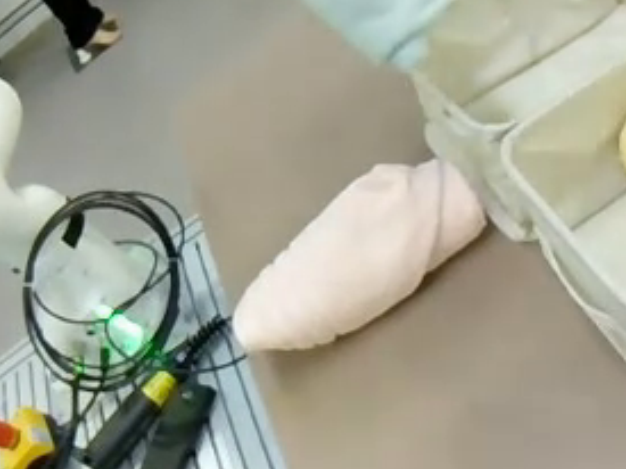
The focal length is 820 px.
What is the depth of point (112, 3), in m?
3.956
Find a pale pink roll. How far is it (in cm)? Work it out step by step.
Location: (401, 221)
Edge pixels: (255, 349), (457, 172)
Span in the image = √((457 - 255)² + (349 - 172)²) = 269 px
Real span ≈ 23.4 cm
Distance from the camera = focal length × real span / span in the image = 820 × 23.4 / 269 = 71.3 cm
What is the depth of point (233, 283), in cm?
86.0
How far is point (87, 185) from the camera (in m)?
2.952
